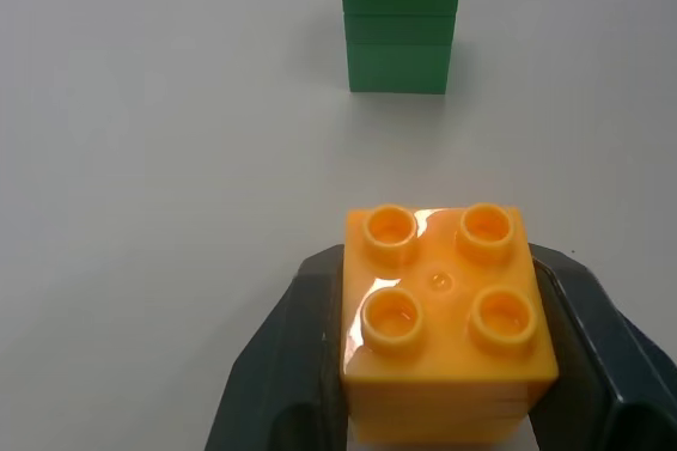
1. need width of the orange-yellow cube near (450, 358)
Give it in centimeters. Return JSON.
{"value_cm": 3.1}
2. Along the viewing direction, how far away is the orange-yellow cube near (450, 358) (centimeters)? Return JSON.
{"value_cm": 6.8}
